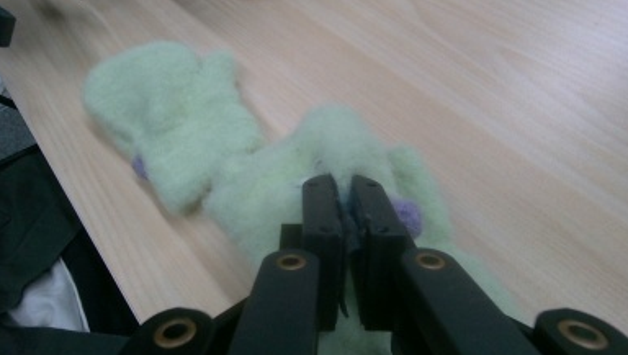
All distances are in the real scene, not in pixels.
The distance separating pixel (555, 257) and pixel (458, 56) is roughly 13 centimeters.
The extra depth of pixel (458, 56) over pixel (345, 156) is 11 centimeters.
Measured from the camera, the farther of pixel (66, 139) and pixel (239, 352) is pixel (66, 139).
The distance separating pixel (475, 133) and pixel (66, 139) is roughly 23 centimeters.
Looking through the camera, pixel (555, 257) is about 16 centimeters away.
The image puts pixel (537, 334) at a depth of 6 centimeters.
The depth of pixel (475, 133) is 19 centimeters.
A straight line from pixel (537, 334) to pixel (345, 156) would be 7 centimeters long.
